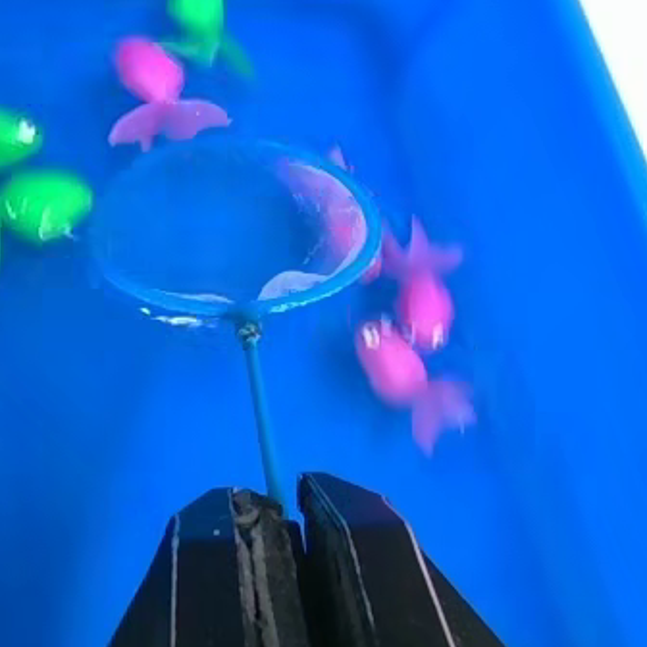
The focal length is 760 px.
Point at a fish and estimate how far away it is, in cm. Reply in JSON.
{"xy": [405, 366], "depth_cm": 20.2}
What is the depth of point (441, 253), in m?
0.221
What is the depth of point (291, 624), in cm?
6.7
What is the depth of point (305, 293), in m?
0.167
